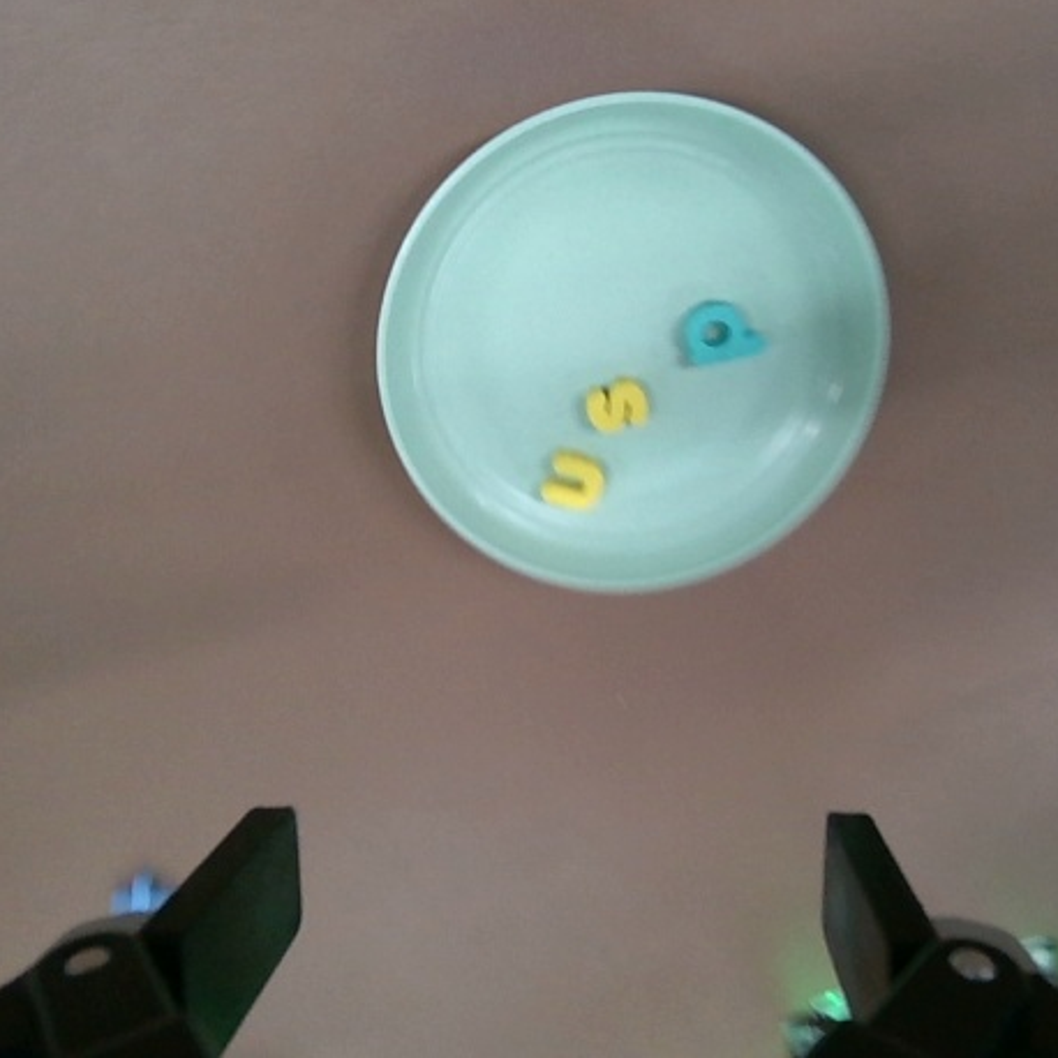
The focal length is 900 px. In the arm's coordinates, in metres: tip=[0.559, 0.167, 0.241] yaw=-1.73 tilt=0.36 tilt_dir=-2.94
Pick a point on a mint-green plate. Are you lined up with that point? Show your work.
Mint-green plate: at (555, 266)
Going straight down, the gripper lands at: (522, 413)
Gap right in the image ≈ 0.016 m
Gap up in the image ≈ 0.059 m
Image right, in the arm's axes = (cos(yaw), sin(yaw)) = (cos(-1.73), sin(-1.73)) = (-0.159, -0.987)
Image up, in the arm's axes = (-sin(yaw), cos(yaw)) = (0.987, -0.159)
Move = gap right × image right + gap up × image up = 0.016 × (-0.159, -0.987) + 0.059 × (0.987, -0.159) = (0.056, -0.025) m
Goal = tip + move = (0.559, 0.167) + (0.056, -0.025) = (0.615, 0.142) m
Length of the move = √(0.056² + (-0.025)²) = 0.061 m
Lined up (within 0.02 m)? 0.061 ≥ 0.02, so no
